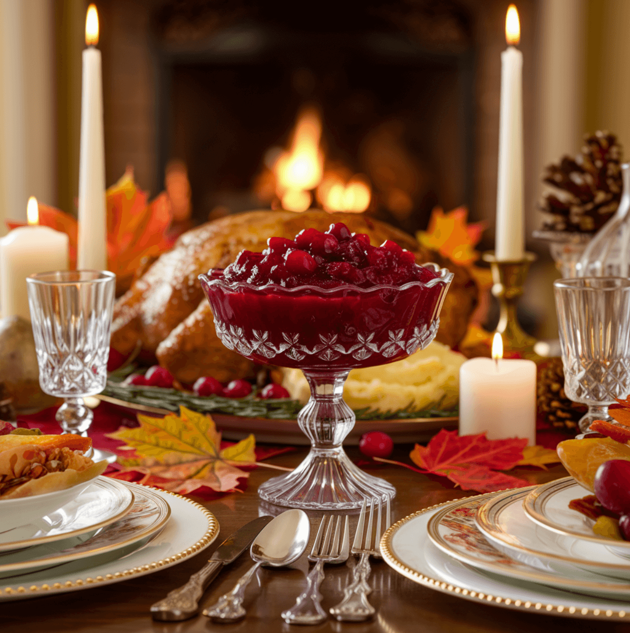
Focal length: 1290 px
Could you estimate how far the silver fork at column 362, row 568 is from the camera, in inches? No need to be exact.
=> 33
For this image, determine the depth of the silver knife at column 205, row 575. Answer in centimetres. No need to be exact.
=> 82
